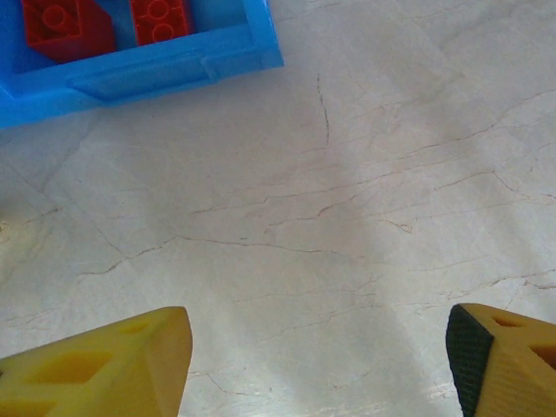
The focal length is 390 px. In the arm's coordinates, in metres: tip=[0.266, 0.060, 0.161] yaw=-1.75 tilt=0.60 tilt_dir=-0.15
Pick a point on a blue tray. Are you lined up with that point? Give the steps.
Blue tray: at (236, 42)
Spot straight below the gripper: (323, 271)
Error right in the picture ≈ -0.042 m
Error up in the picture ≈ 0.121 m
Picture right, in the arm's axes = (cos(yaw), sin(yaw)) = (cos(-1.75), sin(-1.75)) = (-0.178, -0.984)
Picture up, in the arm's axes = (-sin(yaw), cos(yaw)) = (0.984, -0.178)
Move = error right × picture right + error up × picture up = -0.042 × (-0.178, -0.984) + 0.121 × (0.984, -0.178) = (0.127, 0.020) m
Target = tip + move = (0.266, 0.060) + (0.127, 0.020) = (0.393, 0.080) m
Distance to move = √(0.127² + 0.020²) = 0.129 m
Lined up (within 0.02 m)? 0.129 ≥ 0.02, so no
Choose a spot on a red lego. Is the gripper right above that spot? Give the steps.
Red lego: at (69, 29)
Spot straight below the gripper: (323, 271)
Error right in the picture ≈ -0.142 m
Error up in the picture ≈ 0.141 m
Picture right, in the arm's axes = (cos(yaw), sin(yaw)) = (cos(-1.75), sin(-1.75)) = (-0.178, -0.984)
Picture up, in the arm's axes = (-sin(yaw), cos(yaw)) = (0.984, -0.178)
Move = error right × picture right + error up × picture up = -0.142 × (-0.178, -0.984) + 0.141 × (0.984, -0.178) = (0.164, 0.115) m
Target = tip + move = (0.266, 0.060) + (0.164, 0.115) = (0.430, 0.175) m
Distance to move = √(0.164² + 0.115²) = 0.200 m
Lined up (within 0.02 m)? 0.200 ≥ 0.02, so no
